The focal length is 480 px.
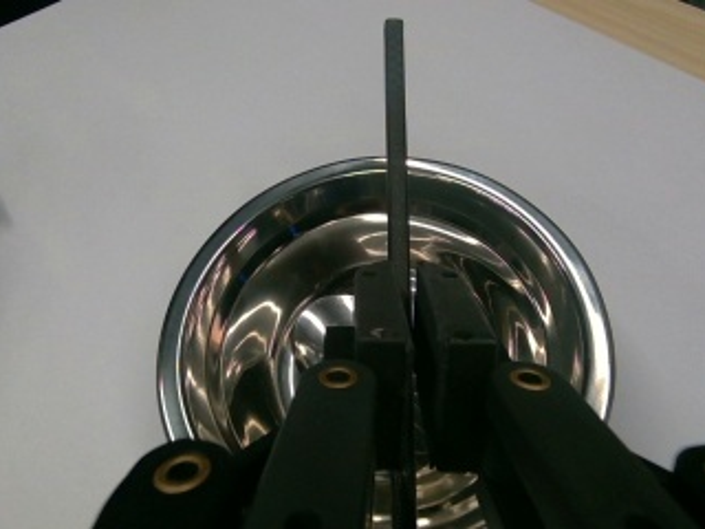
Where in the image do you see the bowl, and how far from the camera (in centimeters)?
(221, 274), 17.0 centimeters

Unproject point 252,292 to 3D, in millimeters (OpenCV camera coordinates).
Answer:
(-38, 10, 181)

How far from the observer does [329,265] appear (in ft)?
0.630

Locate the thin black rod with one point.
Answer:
(395, 142)

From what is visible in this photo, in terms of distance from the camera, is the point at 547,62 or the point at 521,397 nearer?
the point at 521,397

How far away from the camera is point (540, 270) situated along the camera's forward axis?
6.35 inches

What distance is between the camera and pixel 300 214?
184 millimetres

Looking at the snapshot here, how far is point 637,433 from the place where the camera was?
6.76 inches

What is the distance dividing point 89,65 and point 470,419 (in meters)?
0.351

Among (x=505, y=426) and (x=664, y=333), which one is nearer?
(x=505, y=426)

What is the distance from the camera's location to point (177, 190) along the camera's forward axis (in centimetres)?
25.4

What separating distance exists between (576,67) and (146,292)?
10.42 inches

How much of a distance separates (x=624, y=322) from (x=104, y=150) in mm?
281

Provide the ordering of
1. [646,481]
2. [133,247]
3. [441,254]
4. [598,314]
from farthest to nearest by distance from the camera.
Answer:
[133,247]
[441,254]
[598,314]
[646,481]

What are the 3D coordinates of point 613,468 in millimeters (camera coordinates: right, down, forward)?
(28, 22, 51)

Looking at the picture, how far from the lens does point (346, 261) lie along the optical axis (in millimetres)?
193

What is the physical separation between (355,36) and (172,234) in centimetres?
17.6

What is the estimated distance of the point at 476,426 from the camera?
7.3 cm

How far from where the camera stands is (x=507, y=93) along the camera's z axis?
26.9cm
